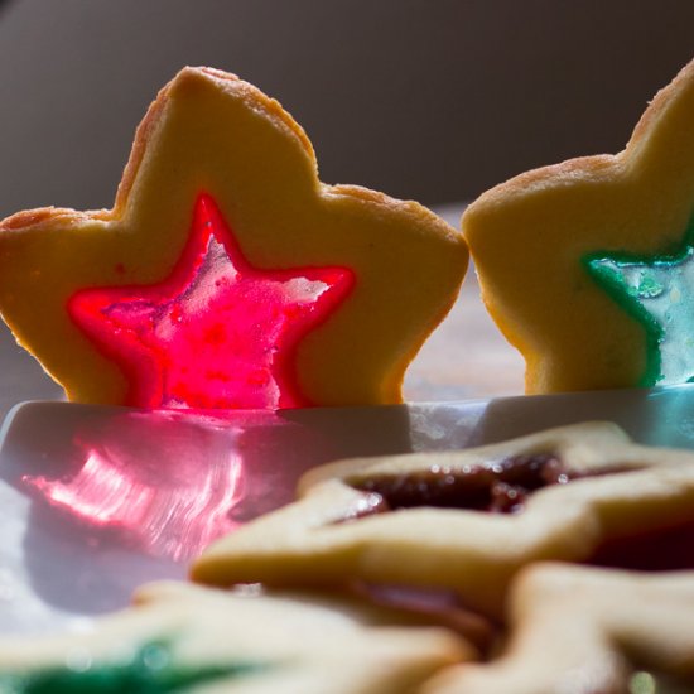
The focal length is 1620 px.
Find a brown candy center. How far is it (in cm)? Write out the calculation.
Location: (471, 483)
Endpoints: (352, 486), (577, 476)
Size in the image = √((577 - 352)² + (486 - 476)²) = 225 px
Physical size ≈ 2.8 cm
Distance = focal length · physical size / size in the image = 1620 · 2.8 / 225 = 20.2 cm
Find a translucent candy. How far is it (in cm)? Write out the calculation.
Location: (212, 326)
Endpoints: (91, 338), (346, 295)
Size in the image = √((346 - 91)² + (338 - 295)²) = 259 px
Physical size ≈ 3.7 cm
Distance = focal length · physical size / size in the image = 1620 · 3.7 / 259 = 23.1 cm
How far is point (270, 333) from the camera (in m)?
0.234
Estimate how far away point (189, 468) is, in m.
0.214
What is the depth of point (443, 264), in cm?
22.8
